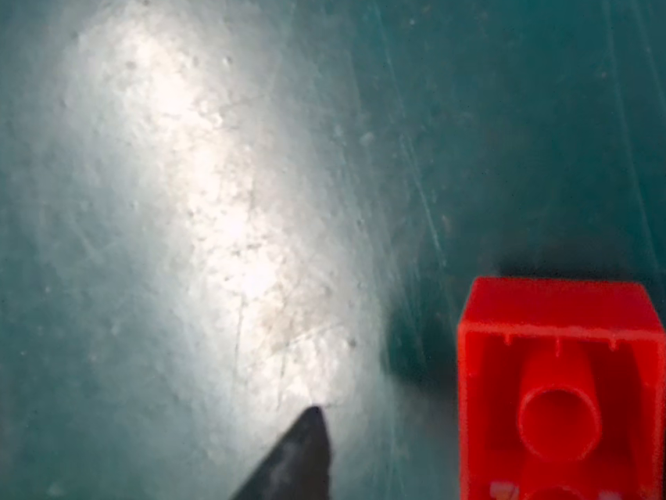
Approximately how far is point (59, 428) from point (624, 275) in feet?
0.436

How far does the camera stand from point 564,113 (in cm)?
9.0

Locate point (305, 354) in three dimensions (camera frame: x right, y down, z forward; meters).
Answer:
(-0.004, 0.020, 0.125)

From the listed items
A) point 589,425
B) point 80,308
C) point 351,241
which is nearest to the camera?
point 589,425

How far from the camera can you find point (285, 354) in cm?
12.7

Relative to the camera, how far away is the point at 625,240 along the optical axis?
0.303ft

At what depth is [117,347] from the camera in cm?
14.3

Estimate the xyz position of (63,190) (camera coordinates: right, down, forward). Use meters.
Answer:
(-0.056, -0.014, 0.137)

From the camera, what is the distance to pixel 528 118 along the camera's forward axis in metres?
0.093

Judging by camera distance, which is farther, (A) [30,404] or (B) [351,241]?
(A) [30,404]

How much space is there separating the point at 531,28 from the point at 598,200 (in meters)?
0.034

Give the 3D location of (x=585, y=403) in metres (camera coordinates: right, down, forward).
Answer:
(0.038, 0.022, 0.078)

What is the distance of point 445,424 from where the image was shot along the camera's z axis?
118 mm

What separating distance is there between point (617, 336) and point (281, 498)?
51 millimetres

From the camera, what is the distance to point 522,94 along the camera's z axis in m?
0.092

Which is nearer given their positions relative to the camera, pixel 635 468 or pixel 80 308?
pixel 635 468

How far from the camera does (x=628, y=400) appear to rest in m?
0.083

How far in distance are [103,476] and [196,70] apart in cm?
9.2

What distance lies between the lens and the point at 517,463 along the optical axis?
89mm

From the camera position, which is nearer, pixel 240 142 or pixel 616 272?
pixel 616 272

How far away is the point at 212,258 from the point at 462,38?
0.070m

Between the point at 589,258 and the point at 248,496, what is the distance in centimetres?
6.6

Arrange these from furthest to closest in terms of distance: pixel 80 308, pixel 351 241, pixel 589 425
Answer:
pixel 80 308 > pixel 351 241 > pixel 589 425
